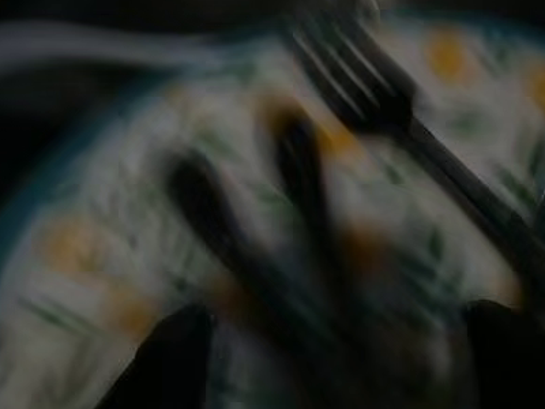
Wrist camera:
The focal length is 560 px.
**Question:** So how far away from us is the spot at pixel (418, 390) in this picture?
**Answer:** Looks like 98 millimetres.

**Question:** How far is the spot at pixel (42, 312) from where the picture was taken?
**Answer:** It's 137 millimetres away.

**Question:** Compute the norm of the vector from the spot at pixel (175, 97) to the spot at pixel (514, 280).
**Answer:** Looks like 97 millimetres.

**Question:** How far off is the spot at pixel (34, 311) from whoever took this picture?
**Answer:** That's 137 millimetres.

